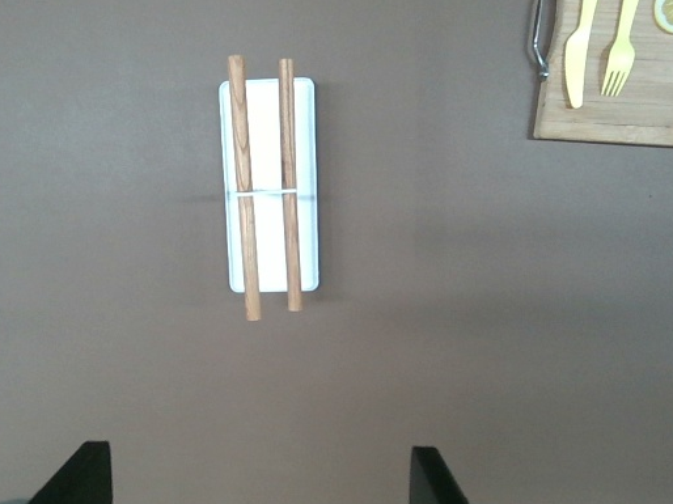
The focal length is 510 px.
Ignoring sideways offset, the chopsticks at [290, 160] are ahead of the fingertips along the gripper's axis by 0.333m.
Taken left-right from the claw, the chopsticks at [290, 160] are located 0.006m right.
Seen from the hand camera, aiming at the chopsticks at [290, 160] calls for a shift up.
